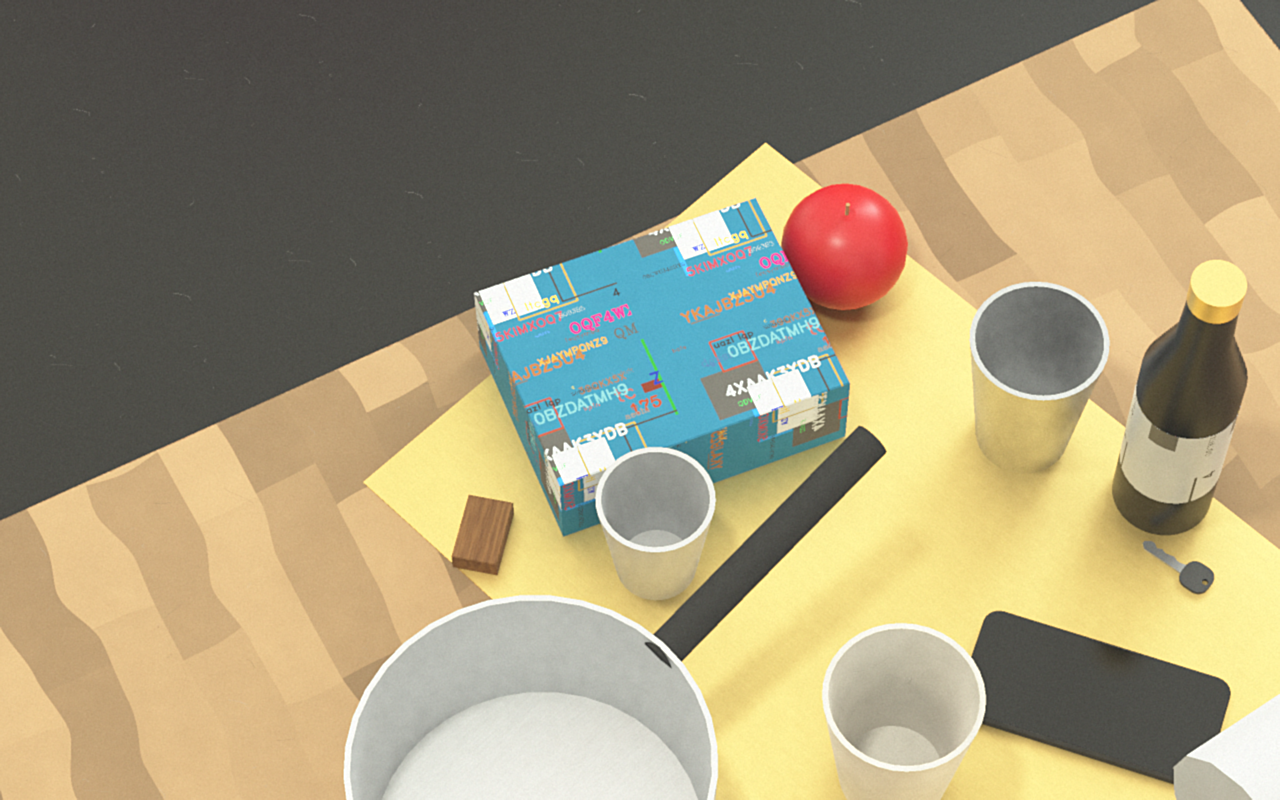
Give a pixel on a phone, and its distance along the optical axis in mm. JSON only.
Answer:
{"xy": [1095, 696], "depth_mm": 1802}

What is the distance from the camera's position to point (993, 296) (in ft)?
5.99

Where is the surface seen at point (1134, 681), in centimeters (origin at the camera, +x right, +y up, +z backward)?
(28.6, -16.3, -180.6)

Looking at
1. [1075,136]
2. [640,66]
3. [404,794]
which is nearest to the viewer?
[404,794]

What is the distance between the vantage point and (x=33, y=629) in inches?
72.50

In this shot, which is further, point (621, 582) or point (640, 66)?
point (640, 66)

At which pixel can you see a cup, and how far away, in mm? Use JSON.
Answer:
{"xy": [655, 519], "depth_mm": 1857}

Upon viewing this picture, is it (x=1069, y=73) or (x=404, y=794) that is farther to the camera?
(x=1069, y=73)

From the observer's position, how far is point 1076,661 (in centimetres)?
181.3

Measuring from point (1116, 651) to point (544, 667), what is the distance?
33.3 centimetres

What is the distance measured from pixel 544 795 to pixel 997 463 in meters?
0.35

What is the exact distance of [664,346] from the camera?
6.104ft

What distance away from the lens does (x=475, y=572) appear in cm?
185.7

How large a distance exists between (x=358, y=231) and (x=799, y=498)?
1.13 metres

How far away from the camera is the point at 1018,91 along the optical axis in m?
2.03

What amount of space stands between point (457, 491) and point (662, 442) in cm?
14.0

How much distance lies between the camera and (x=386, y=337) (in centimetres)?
272.4

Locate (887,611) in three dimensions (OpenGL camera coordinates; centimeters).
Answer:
(14.6, -12.5, -184.0)

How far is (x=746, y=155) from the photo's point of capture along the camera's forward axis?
2820mm
